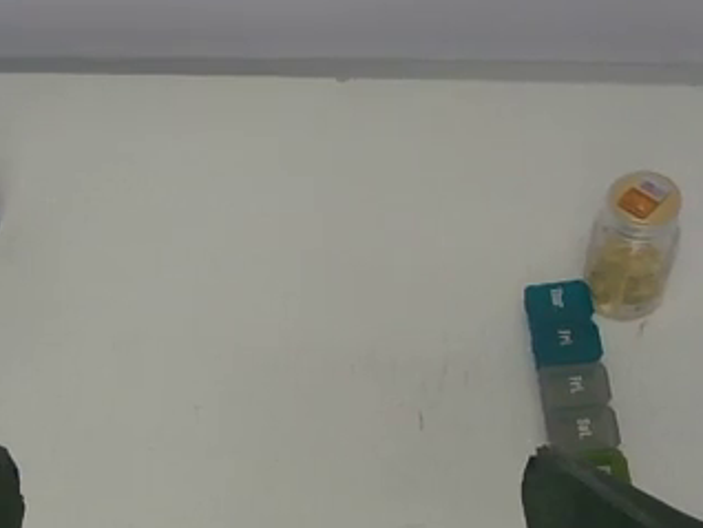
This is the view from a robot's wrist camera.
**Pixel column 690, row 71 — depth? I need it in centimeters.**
Approximately 66.4 cm

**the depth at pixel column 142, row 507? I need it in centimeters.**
Approximately 53.6 cm

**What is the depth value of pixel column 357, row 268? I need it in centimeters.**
Approximately 61.2 cm

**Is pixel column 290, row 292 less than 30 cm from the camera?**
Nope

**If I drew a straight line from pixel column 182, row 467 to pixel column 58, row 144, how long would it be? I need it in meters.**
Approximately 0.327 m

